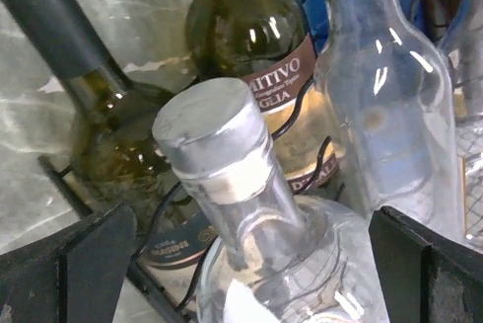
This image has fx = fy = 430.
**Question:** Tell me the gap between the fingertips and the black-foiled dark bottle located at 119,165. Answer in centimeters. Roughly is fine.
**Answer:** 10

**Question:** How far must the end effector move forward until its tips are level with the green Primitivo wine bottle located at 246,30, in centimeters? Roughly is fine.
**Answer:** 12

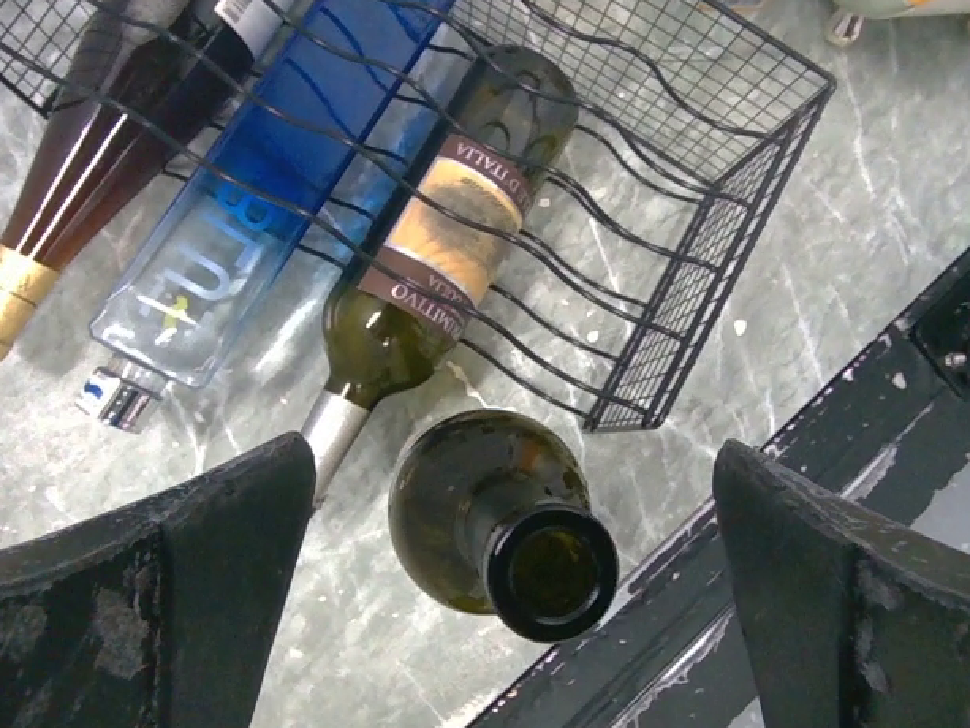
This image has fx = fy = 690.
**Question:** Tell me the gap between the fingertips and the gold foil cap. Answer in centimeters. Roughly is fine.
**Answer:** 33

